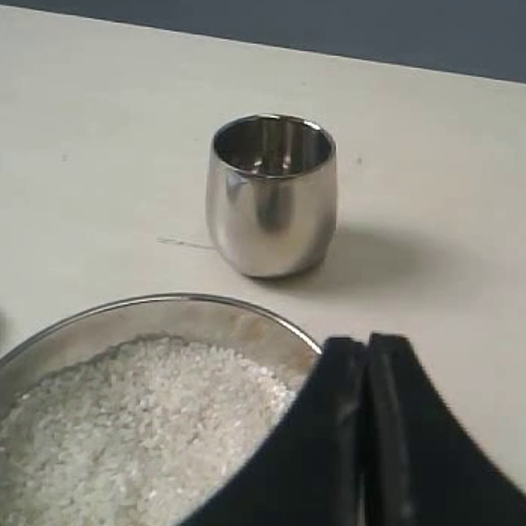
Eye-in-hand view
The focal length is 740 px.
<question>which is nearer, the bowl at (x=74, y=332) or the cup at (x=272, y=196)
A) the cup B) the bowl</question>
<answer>B</answer>
